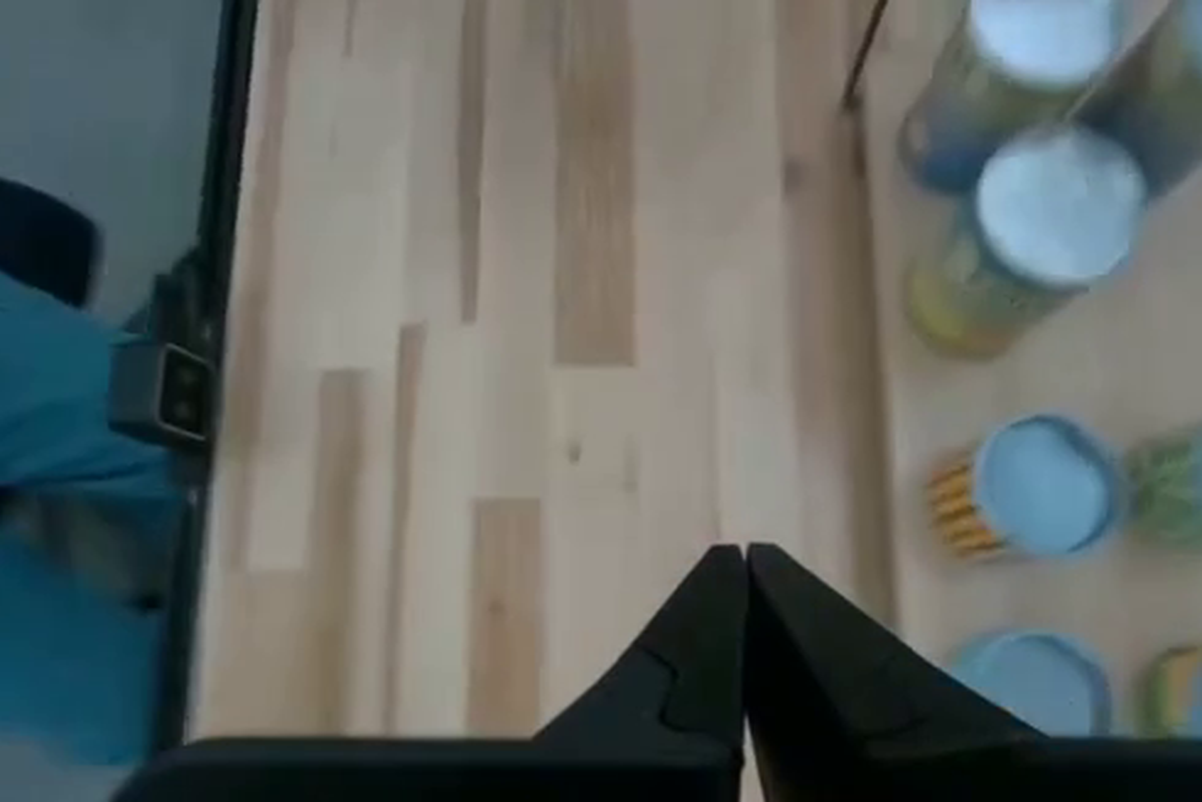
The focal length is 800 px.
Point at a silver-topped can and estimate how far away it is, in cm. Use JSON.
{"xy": [1031, 50], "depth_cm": 31.8}
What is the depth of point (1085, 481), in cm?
33.5
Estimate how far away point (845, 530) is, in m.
0.43
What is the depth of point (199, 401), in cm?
42.4
